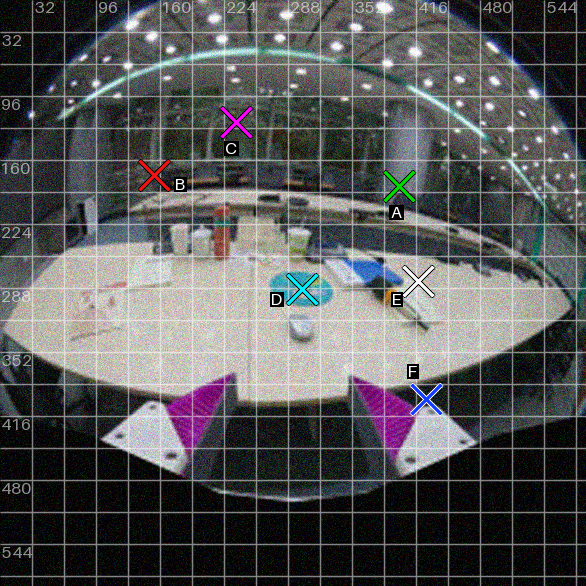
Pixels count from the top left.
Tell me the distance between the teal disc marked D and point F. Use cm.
125.9 cm

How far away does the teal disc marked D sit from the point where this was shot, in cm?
80.5 cm

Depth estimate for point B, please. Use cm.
413.4 cm

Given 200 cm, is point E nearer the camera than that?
yes

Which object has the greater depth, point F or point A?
point A

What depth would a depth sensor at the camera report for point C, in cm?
411.9 cm

